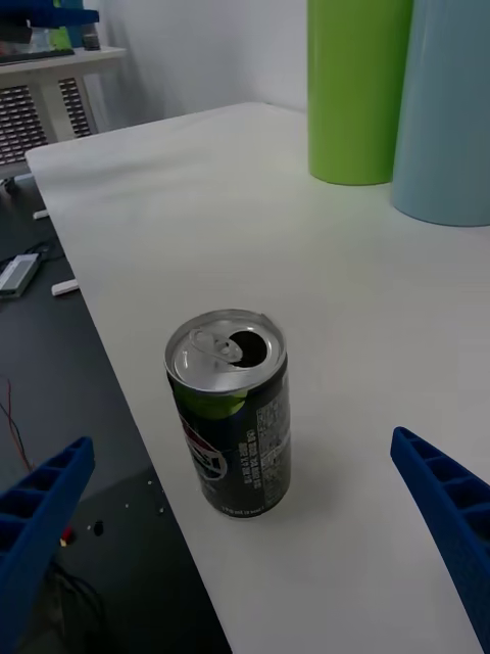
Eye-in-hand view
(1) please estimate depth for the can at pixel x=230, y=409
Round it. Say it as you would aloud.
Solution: Sixteen centimetres.
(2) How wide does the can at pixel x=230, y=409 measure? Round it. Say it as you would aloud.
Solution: Five centimetres.
